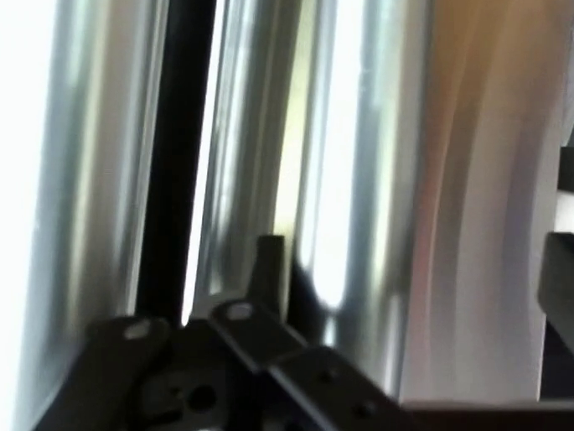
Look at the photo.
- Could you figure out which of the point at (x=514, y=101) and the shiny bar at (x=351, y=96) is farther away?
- the point at (x=514, y=101)
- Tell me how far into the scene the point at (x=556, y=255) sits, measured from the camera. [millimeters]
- 152mm
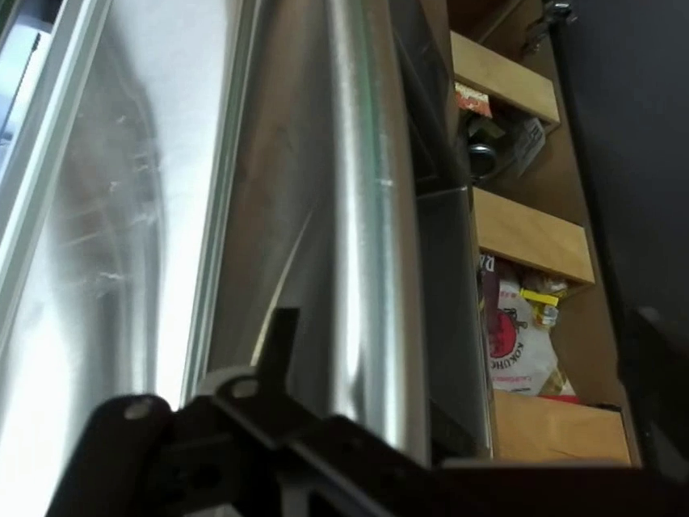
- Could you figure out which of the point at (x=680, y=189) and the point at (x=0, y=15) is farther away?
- the point at (x=680, y=189)
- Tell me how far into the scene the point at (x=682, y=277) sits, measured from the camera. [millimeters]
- 813mm
